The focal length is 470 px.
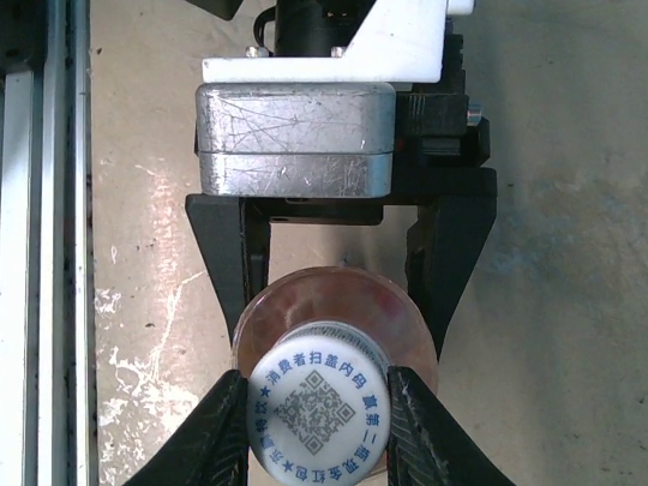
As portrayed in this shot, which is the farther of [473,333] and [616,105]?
[616,105]

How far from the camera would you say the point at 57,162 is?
319 millimetres

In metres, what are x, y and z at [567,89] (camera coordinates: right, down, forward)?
(0.156, -0.099, 0.302)

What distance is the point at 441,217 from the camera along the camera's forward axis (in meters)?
0.157

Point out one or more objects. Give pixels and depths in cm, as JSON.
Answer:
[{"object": "white cap", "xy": [318, 403], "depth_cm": 8.9}, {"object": "amber bottle", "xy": [286, 315], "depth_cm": 13.5}]

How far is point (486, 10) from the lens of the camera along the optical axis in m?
0.317

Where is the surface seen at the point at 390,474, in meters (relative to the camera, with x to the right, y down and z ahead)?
(0.012, 0.043, 0.089)

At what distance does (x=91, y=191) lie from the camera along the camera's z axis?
0.312m

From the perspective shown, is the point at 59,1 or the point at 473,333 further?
the point at 59,1

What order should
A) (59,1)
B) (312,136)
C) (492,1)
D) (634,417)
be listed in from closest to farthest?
(312,136), (634,417), (492,1), (59,1)

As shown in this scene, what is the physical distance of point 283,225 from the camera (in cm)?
29.5

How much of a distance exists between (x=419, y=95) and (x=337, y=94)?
0.022 m

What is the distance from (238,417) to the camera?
0.260ft

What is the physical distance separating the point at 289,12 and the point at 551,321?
0.219 m

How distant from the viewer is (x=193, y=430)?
2.68 inches

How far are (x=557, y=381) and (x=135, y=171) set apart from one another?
0.953 feet

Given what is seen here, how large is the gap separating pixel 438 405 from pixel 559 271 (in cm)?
23.7

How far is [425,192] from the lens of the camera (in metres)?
0.155
